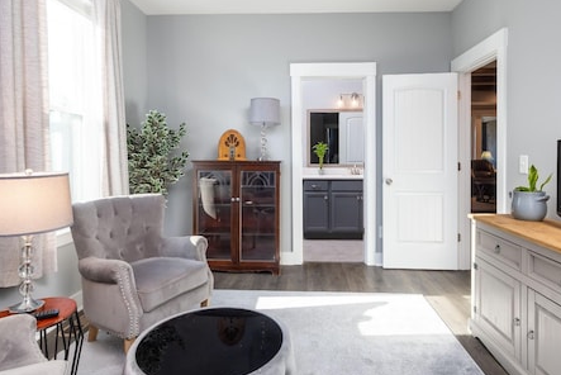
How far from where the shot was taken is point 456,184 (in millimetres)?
3450

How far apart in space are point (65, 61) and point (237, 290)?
7.69 feet

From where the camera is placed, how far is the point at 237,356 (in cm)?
142

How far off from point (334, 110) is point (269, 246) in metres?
2.72

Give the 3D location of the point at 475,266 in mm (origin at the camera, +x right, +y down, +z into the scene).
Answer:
(1295, 517, 2213)

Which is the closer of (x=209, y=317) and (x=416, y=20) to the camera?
(x=209, y=317)

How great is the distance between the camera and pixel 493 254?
78.2 inches

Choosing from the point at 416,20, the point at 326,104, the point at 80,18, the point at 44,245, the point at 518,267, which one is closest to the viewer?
the point at 518,267

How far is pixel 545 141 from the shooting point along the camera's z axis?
7.03 ft

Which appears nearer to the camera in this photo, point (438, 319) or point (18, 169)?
point (18, 169)

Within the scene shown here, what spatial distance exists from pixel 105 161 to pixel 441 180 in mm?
3193

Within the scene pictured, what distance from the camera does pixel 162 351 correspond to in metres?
1.48

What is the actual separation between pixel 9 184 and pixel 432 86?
3.48 metres

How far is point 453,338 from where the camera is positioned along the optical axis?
2243mm

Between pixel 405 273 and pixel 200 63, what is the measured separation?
3.18 m

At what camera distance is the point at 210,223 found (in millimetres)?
3632

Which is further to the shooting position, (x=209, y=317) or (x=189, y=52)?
(x=189, y=52)

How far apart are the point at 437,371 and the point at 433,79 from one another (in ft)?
8.89

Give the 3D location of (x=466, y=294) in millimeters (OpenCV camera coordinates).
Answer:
(1632, 923, 2942)

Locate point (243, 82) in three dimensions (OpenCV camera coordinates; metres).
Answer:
(-0.40, -1.19, 3.79)

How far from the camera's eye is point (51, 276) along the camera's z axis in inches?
100

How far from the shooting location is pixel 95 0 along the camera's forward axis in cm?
281

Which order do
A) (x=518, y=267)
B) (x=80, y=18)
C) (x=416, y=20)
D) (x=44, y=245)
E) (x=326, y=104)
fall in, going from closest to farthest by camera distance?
(x=518, y=267), (x=44, y=245), (x=80, y=18), (x=416, y=20), (x=326, y=104)
